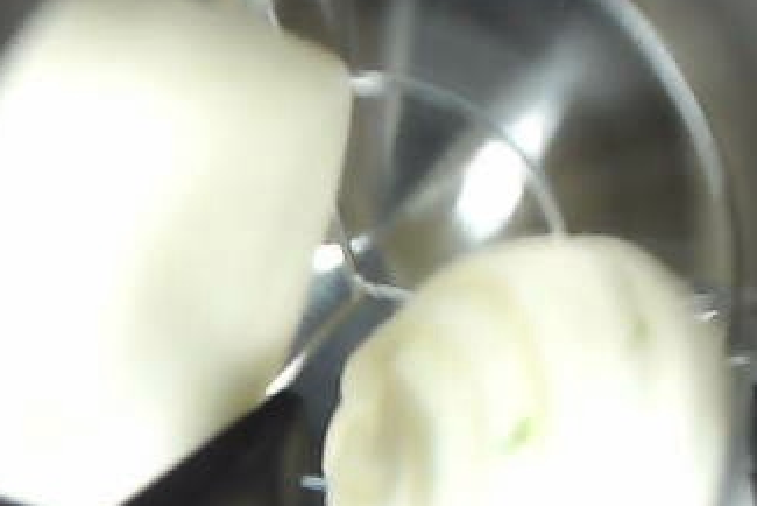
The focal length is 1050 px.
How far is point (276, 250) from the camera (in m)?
0.121
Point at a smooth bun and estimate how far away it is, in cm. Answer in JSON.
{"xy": [115, 246], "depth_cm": 10.8}
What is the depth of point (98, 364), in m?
0.109
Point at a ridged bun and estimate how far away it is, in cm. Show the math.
Location: (532, 455)
Endpoints: (322, 461), (725, 461)
Size in pixels = 725 - 322 = 403 px
Physical size: about 4.8 cm
Depth = focal length * physical size / size in pixels = 1050 * 4.8 / 403 = 12.5 cm
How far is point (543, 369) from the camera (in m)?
0.119
